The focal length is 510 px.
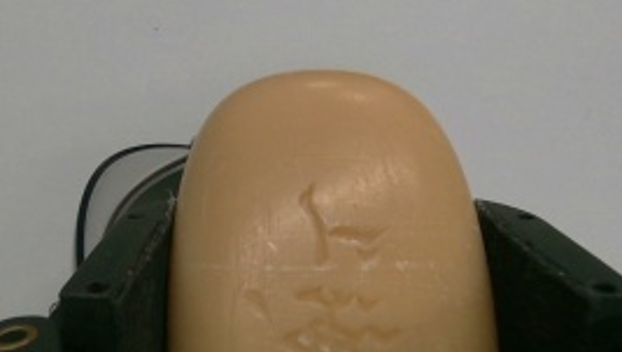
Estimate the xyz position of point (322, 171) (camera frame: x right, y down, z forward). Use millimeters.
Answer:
(2, -1, 81)

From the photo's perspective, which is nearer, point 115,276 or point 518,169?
point 115,276

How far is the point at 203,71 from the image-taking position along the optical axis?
0.784 feet

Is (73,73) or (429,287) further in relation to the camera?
(73,73)

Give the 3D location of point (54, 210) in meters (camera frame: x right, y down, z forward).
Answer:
(-0.101, 0.014, 0.191)

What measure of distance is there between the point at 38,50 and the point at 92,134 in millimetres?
60

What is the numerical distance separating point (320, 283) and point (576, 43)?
257mm

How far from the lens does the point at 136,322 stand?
6.9cm

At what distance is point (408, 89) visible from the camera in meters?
0.24

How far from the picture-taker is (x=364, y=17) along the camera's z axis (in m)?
0.27

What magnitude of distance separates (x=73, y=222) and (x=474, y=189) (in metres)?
0.16

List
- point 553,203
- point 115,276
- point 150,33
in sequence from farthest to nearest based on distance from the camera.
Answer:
point 150,33
point 553,203
point 115,276

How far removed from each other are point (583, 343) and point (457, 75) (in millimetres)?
201

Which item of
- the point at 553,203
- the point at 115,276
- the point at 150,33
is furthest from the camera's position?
the point at 150,33

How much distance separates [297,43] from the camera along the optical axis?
10.06 inches

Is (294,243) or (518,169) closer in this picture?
(294,243)

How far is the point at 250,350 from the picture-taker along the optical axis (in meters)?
0.07

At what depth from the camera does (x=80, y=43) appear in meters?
0.24

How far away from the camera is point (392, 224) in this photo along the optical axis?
78 mm

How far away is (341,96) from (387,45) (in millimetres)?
182

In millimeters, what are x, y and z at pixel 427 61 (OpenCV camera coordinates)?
(56, -56, 257)

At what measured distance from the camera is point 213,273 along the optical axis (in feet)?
0.25

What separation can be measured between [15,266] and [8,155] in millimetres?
53
